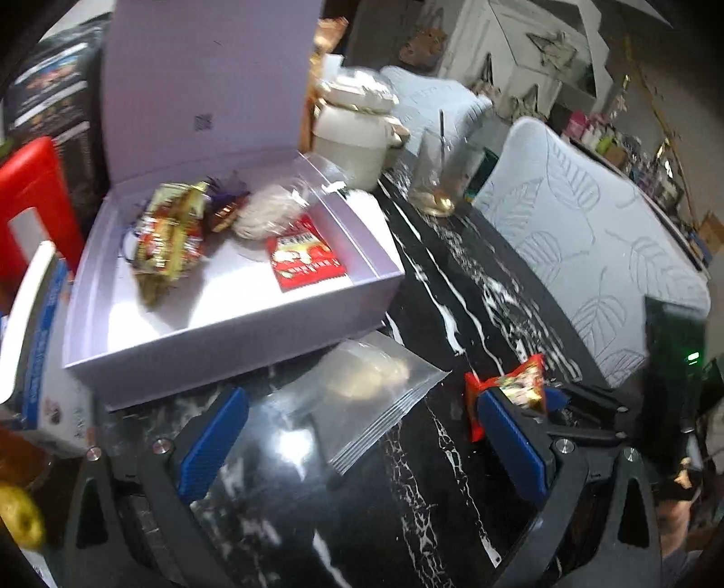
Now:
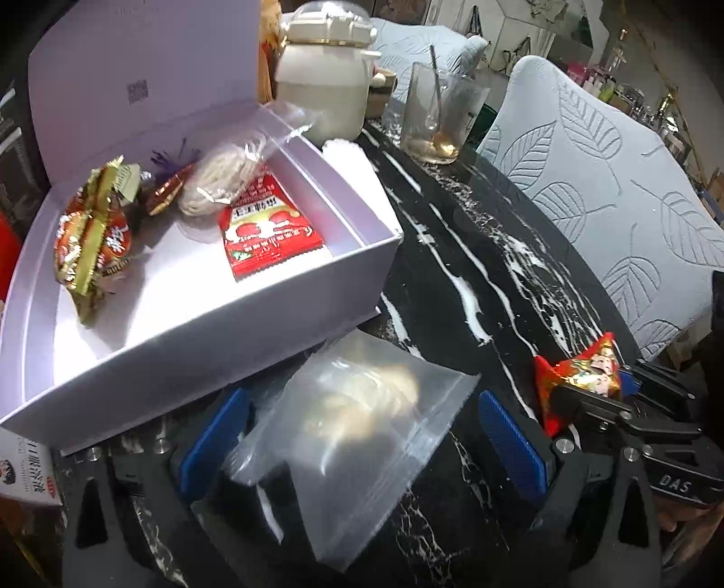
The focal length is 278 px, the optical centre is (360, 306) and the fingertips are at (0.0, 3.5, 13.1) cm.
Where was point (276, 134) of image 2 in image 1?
[315, 184]
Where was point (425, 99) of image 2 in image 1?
[431, 157]
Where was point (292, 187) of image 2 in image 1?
[325, 227]
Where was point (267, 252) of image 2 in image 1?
[305, 274]
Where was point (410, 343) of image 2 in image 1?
[405, 347]
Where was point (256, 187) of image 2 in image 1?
[295, 223]
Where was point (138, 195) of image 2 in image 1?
[204, 214]
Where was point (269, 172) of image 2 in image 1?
[306, 213]
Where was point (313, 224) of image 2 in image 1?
[339, 258]
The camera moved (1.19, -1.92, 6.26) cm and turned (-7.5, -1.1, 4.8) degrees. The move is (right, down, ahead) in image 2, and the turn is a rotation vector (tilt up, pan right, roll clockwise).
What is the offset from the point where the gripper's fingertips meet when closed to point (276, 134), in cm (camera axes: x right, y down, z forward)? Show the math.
In image 1: (315, 184)
Lens distortion: too large to triangulate
Estimated depth ≈ 16.2 cm
Right of the camera ≈ -5.9 cm
Down from the camera ≈ -12.1 cm
Offset = (right, down, depth) - fingertips = (-5.9, -12.1, 16.2) - (0.0, 3.5, 13.1) = (-5.9, -15.6, 3.1) cm
Between the fingers? no
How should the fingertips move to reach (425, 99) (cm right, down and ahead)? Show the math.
In image 1: (431, 157)
Lens distortion: too large to triangulate
Estimated depth ≈ 22.0 cm
Right of the camera ≈ 6.6 cm
Down from the camera ≈ -21.1 cm
Offset = (right, down, depth) - fingertips = (6.6, -21.1, 22.0) - (0.0, 3.5, 13.1) = (6.6, -24.6, 8.9) cm
Between the fingers? no
